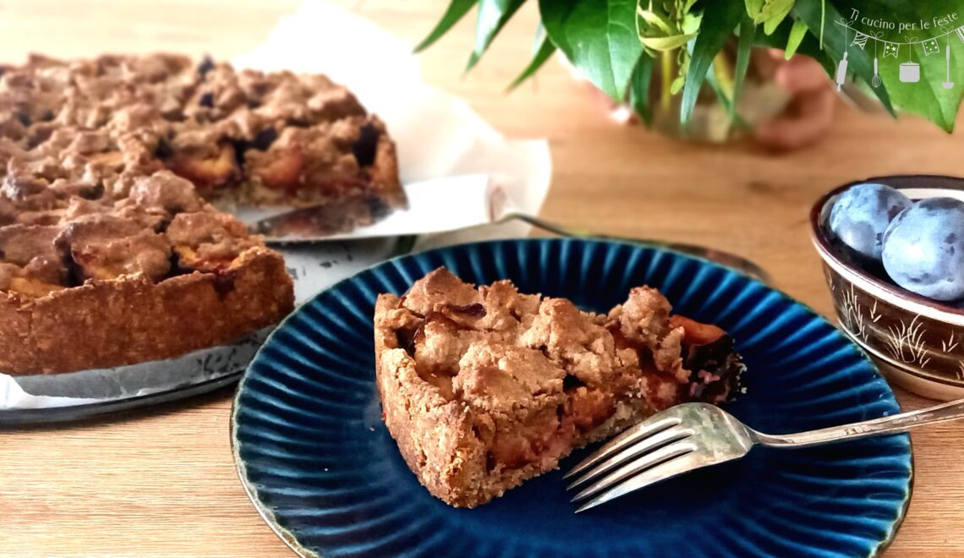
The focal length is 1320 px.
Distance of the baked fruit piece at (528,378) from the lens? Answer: 416 mm
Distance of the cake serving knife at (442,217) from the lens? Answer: 536 mm
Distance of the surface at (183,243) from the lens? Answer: 475 mm
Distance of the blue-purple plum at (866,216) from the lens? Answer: 448 mm
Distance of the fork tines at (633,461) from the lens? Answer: 409 mm
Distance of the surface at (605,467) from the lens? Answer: 410 mm
